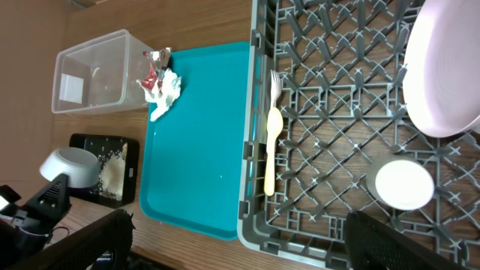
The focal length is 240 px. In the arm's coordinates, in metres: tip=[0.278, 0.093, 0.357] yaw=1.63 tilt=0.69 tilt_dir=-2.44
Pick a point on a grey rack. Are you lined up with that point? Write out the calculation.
Grey rack: at (337, 62)
Going straight down, the gripper lands at: (332, 174)
Error right in the picture ≈ 0.016 m
Error up in the picture ≈ 0.195 m
Picture right, in the arm's axes = (cos(yaw), sin(yaw)) = (cos(1.63), sin(1.63)) = (-0.059, 0.998)
Picture up, in the arm's axes = (-sin(yaw), cos(yaw)) = (-0.998, -0.059)
Move = error right * picture right + error up * picture up = 0.016 * (-0.059, 0.998) + 0.195 * (-0.998, -0.059) = (-0.196, 0.004) m
New position = tip + move = (0.278, 0.093) + (-0.196, 0.004) = (0.082, 0.097) m
Distance to move = sqrt((-0.196)^2 + 0.004^2) = 0.196 m
Lined up (within 0.02 m)? 0.196 >= 0.02, so no
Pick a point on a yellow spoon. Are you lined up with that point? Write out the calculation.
Yellow spoon: at (275, 120)
Going straight down, the gripper lands at: (332, 174)
Error right in the picture ≈ -0.086 m
Error up in the picture ≈ 0.093 m
Picture right, in the arm's axes = (cos(yaw), sin(yaw)) = (cos(1.63), sin(1.63)) = (-0.059, 0.998)
Picture up, in the arm's axes = (-sin(yaw), cos(yaw)) = (-0.998, -0.059)
Move = error right * picture right + error up * picture up = -0.086 * (-0.059, 0.998) + 0.093 * (-0.998, -0.059) = (-0.088, -0.091) m
New position = tip + move = (0.278, 0.093) + (-0.088, -0.091) = (0.190, 0.002) m
Distance to move = sqrt((-0.088)^2 + (-0.091)^2) = 0.127 m
Lined up (within 0.02 m)? 0.127 >= 0.02, so no
